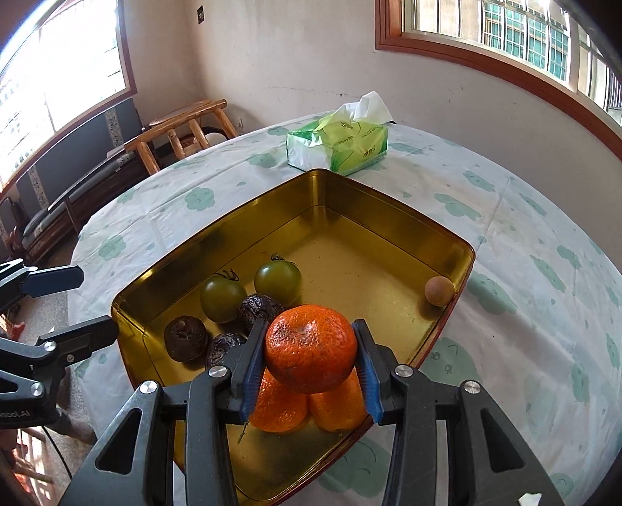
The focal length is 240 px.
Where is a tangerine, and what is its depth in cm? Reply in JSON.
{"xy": [310, 354], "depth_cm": 9.0}
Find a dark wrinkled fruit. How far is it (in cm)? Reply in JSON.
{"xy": [186, 336], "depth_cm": 15.1}
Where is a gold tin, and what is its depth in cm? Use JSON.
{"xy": [366, 253], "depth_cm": 21.8}
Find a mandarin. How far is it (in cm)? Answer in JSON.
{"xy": [282, 410], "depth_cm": 10.9}
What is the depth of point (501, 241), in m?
0.223
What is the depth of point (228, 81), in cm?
148.8
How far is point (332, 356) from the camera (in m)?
0.090
